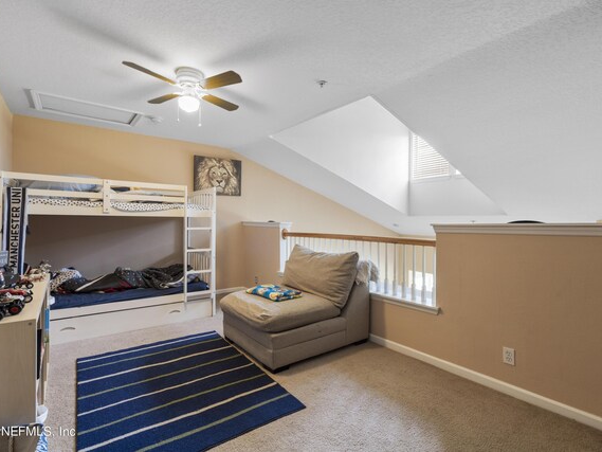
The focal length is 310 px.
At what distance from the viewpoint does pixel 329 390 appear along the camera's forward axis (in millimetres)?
2178

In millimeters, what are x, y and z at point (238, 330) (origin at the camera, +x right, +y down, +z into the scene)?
(-574, 960, 2831)

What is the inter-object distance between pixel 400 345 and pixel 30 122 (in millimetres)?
4607

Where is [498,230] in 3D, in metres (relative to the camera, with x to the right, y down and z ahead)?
(1.39, 0.03, 2.20)

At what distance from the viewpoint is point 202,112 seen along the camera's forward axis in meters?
3.39

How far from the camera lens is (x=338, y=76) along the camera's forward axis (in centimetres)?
256

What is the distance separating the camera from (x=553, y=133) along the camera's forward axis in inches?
110

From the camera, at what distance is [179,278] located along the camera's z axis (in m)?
3.89

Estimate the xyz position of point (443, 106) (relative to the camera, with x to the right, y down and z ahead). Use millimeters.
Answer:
(1322, -1108, 2890)

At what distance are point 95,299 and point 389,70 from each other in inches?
137

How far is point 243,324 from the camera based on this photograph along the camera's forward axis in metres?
2.73

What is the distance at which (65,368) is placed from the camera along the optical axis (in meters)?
2.45

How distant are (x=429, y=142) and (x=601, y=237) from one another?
6.43 ft

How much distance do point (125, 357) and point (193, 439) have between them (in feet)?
4.44

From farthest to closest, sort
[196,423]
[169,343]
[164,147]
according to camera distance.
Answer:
[164,147]
[169,343]
[196,423]

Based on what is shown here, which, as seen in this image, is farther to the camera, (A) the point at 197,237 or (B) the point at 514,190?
(A) the point at 197,237

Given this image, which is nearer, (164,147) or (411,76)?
(411,76)

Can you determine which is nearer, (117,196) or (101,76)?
(101,76)

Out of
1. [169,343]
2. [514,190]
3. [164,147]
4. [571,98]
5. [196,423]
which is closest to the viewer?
[196,423]

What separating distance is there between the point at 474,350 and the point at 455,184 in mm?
3019

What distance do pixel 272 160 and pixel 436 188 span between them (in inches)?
103

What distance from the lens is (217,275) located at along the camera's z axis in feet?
15.7

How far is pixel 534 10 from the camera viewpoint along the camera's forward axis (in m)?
1.72
